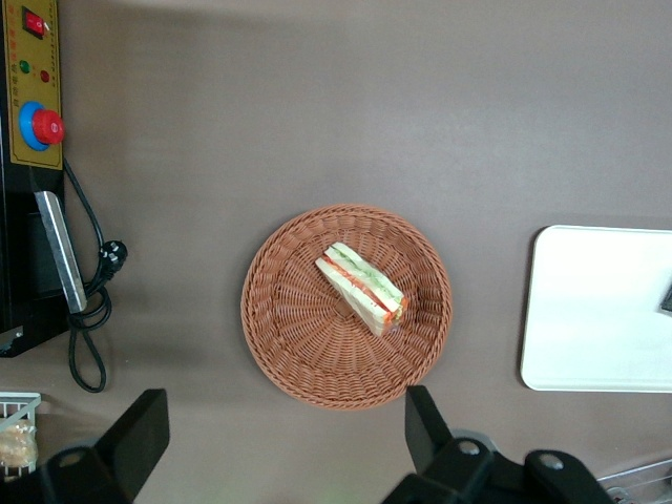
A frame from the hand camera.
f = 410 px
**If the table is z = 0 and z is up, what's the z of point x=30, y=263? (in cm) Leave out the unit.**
9.1

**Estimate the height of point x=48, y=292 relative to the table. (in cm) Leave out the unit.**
6.1

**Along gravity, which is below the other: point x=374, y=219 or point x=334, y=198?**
point x=334, y=198

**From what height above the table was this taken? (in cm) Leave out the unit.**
60.6

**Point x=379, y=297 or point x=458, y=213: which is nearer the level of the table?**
point x=458, y=213

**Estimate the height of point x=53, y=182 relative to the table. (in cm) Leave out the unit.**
3.6

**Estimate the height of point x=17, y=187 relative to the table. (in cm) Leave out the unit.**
11.1

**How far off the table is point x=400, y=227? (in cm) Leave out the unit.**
5.2

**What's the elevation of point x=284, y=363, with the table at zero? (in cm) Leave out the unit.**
3.5

